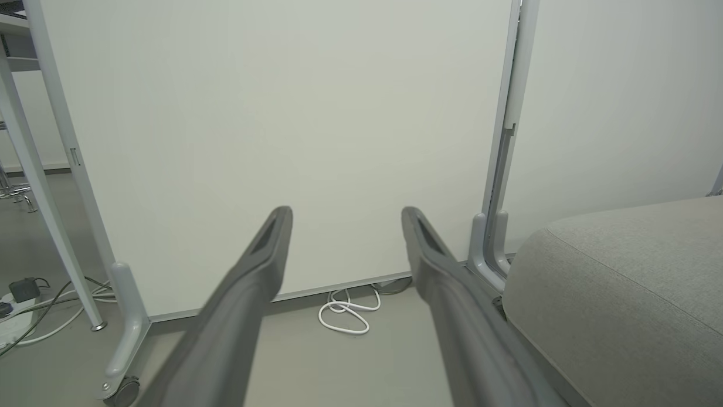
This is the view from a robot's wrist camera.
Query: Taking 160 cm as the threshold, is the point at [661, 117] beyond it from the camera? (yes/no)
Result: no
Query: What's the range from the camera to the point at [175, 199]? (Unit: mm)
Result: around 620 mm
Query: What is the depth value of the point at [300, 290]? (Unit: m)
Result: around 0.797 m
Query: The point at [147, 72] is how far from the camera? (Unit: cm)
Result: around 51.8 cm
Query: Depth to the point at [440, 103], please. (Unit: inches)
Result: around 27.6 in
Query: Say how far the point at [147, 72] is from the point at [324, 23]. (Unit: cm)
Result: around 35.9 cm
